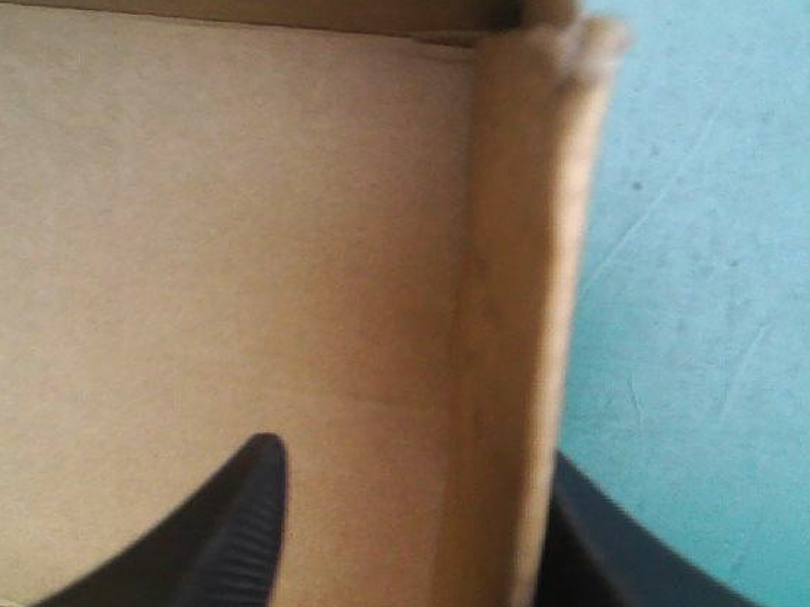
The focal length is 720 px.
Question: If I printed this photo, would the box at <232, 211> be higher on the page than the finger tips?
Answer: Yes

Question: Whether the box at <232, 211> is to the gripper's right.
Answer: No

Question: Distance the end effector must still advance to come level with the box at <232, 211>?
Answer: 8 centimeters

